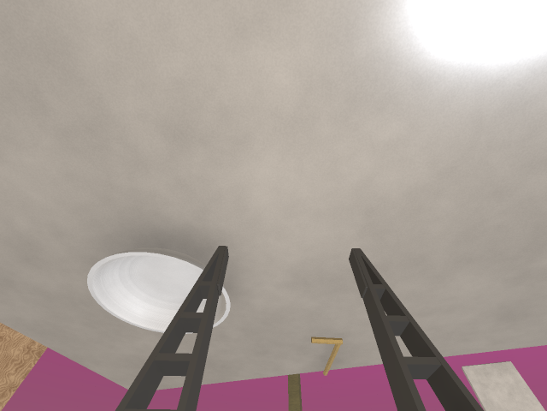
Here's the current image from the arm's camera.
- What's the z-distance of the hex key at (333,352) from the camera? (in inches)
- Roughly 10.1in.
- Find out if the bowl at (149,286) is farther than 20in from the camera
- Nope.
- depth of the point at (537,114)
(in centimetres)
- About 11.5cm from the camera.
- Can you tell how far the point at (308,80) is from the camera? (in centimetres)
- Close to 10.9cm.
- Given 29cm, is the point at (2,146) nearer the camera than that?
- Yep.
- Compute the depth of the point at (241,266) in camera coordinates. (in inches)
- The depth is 7.3in.
